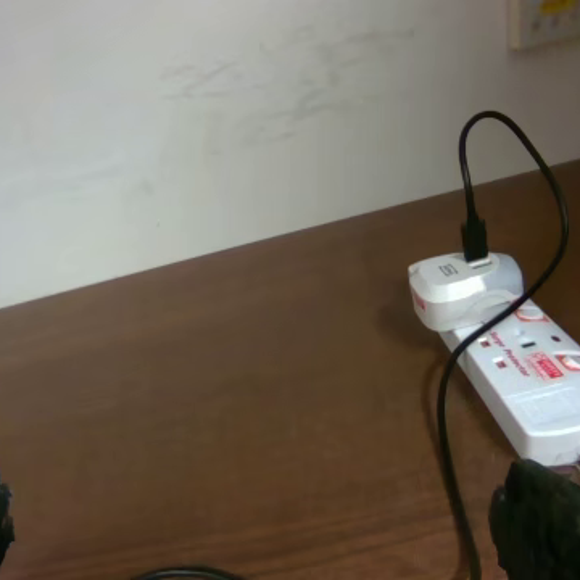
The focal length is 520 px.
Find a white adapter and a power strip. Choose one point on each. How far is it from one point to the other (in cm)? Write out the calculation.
White adapter: at (461, 290), depth ≈ 34.6 cm
Power strip: at (558, 401), depth ≈ 28.0 cm
Gap across the image ≈ 6.5 cm
Depth gap = 34.6 - 28.0 = 6.6 cm
Straight-line distance = √(gap across the image² + depth gap²) = √(6.5² + 6.6²) = 9.3 cm
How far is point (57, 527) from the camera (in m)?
0.32
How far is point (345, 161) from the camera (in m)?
0.60
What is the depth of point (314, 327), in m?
0.45
